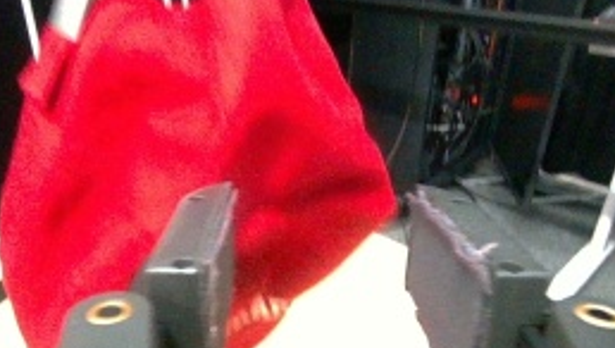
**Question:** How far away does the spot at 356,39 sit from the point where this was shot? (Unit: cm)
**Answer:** 169.8

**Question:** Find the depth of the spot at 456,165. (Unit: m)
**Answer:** 2.140

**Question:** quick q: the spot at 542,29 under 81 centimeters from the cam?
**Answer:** nope

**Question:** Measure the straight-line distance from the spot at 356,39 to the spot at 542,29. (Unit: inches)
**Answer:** 27.4

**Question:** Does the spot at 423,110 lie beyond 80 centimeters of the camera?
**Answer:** yep

